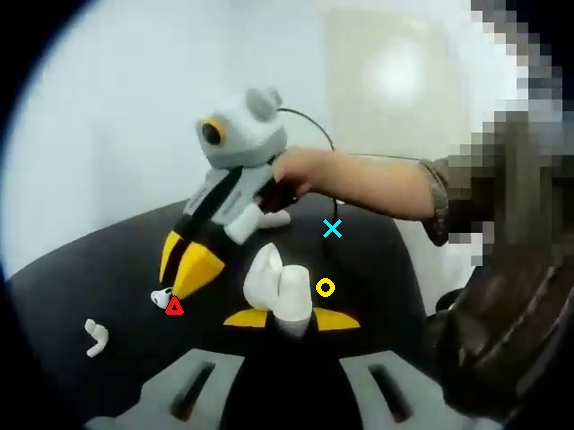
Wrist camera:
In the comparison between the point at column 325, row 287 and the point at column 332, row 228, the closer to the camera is the point at column 325, row 287.
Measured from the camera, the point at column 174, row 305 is 128 mm away.
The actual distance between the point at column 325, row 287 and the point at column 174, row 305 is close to 136 mm.
